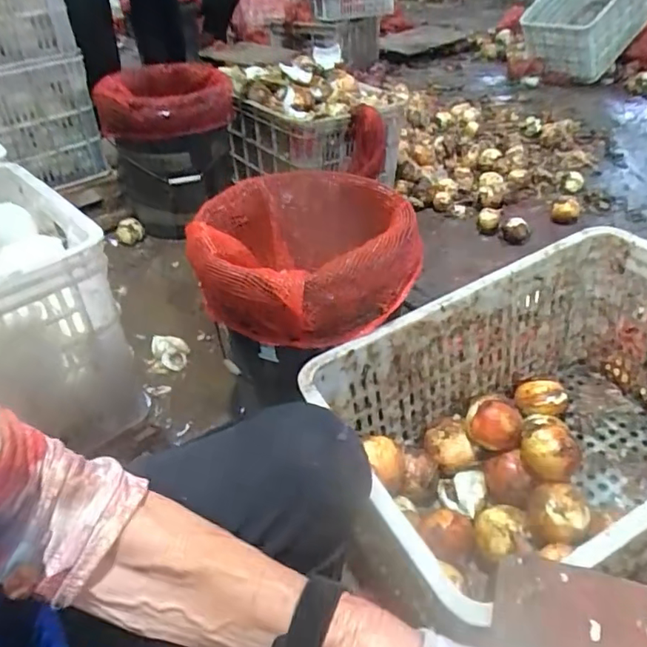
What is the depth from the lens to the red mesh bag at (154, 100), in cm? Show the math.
Edge pixels: (93, 105), (233, 94)
True size across the view ~ 35.3 cm
Size in pixels = sqrt((233 - 93)**2 + (105 - 94)**2) = 140 px
Focal length ~ 550 px
Depth = focal length * true size / size in pixels = 550 * 35.3 / 140 = 138.7 cm
